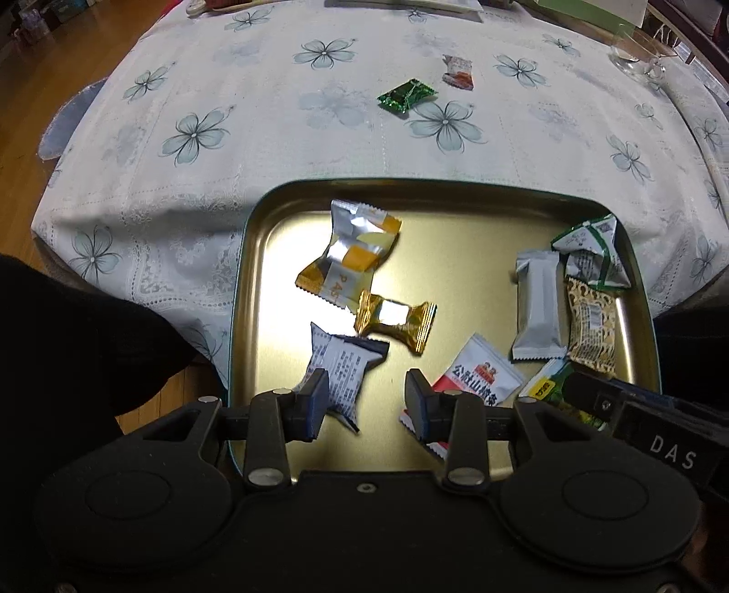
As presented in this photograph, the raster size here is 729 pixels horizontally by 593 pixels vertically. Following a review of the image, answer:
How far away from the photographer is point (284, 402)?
103mm

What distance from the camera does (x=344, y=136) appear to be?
0.958ft

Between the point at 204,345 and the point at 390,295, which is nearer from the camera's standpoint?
the point at 390,295

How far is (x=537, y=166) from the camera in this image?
29.2cm

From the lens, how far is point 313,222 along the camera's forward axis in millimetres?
253

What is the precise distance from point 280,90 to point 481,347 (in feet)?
1.072

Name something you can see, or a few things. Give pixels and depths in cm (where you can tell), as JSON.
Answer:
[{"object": "green candy", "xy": [405, 95], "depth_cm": 29.4}, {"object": "small red-white packet", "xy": [458, 70], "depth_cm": 31.4}, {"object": "silver-orange packet", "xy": [351, 255], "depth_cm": 22.9}, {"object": "gold candy", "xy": [396, 321], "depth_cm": 21.9}, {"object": "glass cup", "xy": [638, 63]}, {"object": "gold metal tray", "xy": [255, 237], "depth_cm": 23.8}]

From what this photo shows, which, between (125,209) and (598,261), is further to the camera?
(125,209)

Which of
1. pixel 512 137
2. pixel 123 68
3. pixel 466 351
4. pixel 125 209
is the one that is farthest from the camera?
pixel 123 68

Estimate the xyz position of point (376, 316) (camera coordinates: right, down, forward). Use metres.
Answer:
(0.005, 0.012, 0.221)

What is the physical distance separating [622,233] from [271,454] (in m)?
0.313

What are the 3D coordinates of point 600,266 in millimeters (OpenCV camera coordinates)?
(191, -26, 232)

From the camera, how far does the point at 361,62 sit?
0.332 meters

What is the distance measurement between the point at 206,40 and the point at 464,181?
0.449 m

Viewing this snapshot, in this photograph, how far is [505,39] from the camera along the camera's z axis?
1.231 ft

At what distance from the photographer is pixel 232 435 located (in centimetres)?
9.3

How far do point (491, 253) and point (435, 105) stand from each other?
0.177 meters

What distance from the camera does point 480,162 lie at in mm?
288
